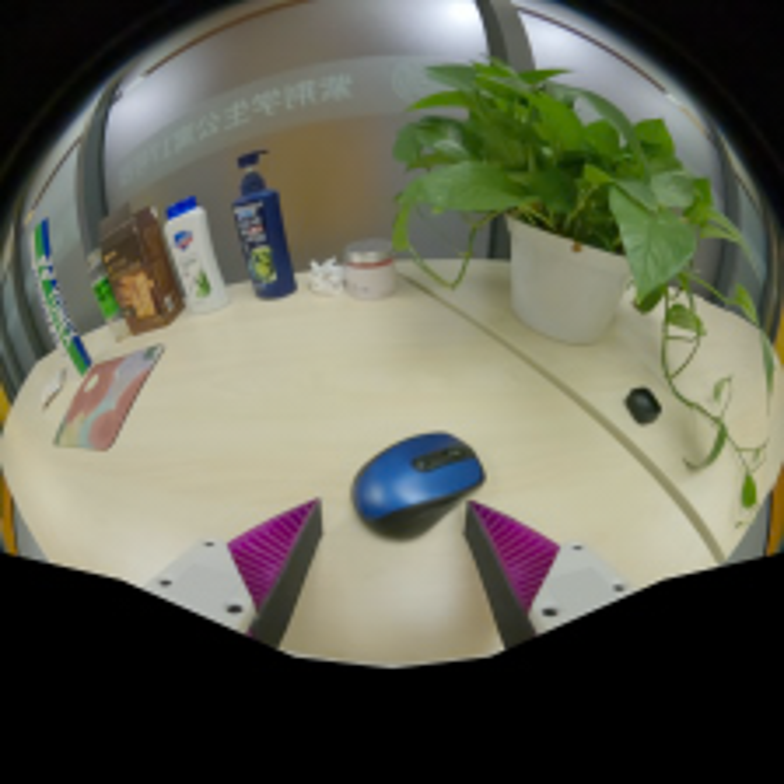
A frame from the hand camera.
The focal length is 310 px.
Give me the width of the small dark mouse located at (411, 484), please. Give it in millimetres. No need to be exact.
55 mm
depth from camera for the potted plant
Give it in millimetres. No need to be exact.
172 mm
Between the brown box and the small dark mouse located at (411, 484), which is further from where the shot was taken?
the brown box
